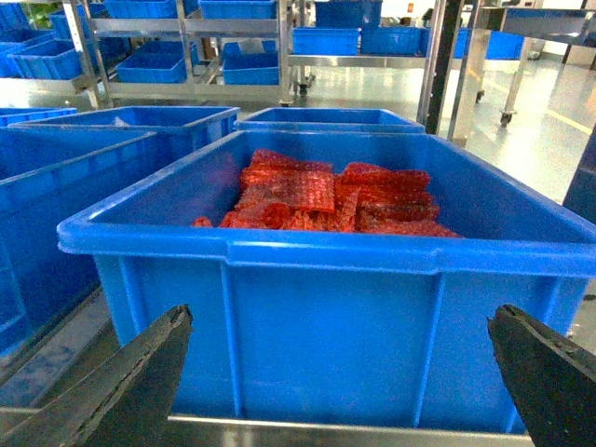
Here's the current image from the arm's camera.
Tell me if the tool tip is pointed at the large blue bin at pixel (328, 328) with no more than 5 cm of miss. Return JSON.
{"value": false}
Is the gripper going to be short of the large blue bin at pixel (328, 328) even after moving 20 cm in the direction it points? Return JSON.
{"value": false}
